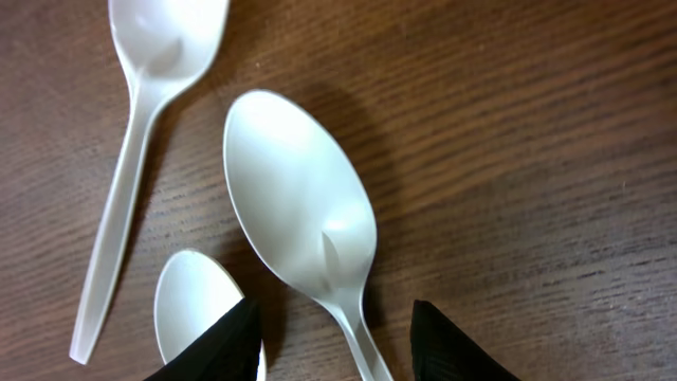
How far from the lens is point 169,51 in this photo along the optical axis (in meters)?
0.104

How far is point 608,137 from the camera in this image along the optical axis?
0.302 feet

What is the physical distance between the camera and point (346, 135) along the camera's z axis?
10.3cm

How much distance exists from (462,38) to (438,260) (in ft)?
0.210

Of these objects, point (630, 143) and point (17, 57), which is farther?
point (17, 57)

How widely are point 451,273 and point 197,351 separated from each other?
0.073 meters

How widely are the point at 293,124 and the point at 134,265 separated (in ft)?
0.264

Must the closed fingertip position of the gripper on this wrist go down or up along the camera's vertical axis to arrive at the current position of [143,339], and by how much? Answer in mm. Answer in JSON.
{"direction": "down", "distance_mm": 20}

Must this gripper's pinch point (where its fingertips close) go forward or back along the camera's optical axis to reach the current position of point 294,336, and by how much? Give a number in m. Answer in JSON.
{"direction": "forward", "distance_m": 0.020}

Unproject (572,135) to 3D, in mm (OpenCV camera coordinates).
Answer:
(65, -15, 93)

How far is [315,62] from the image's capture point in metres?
0.102

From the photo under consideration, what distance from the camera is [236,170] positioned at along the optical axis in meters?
0.096

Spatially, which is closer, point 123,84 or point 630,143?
point 630,143

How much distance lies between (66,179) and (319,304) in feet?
0.330

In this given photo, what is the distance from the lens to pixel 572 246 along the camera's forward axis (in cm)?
9.7

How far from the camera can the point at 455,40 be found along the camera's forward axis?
0.095 meters

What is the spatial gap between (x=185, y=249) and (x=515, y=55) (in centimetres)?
11.8

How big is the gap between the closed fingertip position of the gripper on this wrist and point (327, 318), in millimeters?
19

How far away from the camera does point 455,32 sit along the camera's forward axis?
0.094 metres

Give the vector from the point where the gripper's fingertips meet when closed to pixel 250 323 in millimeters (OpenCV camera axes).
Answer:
(-21, -2, -11)

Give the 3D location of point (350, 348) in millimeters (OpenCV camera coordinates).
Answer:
(5, 52, 112)

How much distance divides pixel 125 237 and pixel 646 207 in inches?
6.32

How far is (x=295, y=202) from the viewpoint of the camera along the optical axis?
3.86 inches

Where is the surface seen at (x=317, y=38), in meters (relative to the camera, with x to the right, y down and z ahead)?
(-0.005, -0.044, 0.101)
